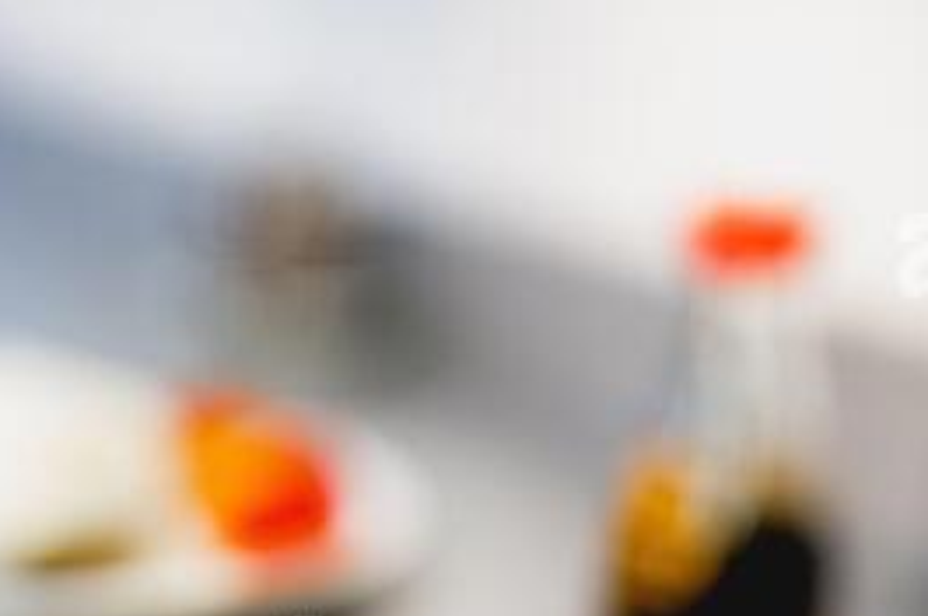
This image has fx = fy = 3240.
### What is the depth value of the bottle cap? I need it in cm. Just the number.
82.5

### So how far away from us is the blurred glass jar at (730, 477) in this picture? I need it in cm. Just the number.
88.8

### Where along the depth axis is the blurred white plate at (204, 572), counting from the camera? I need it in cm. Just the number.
95.1

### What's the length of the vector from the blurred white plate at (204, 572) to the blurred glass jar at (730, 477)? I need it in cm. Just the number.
16.2

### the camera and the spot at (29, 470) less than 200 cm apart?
yes

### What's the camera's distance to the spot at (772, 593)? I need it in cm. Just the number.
90.2

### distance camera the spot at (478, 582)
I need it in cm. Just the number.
102.5

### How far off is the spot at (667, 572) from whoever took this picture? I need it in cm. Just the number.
89.9

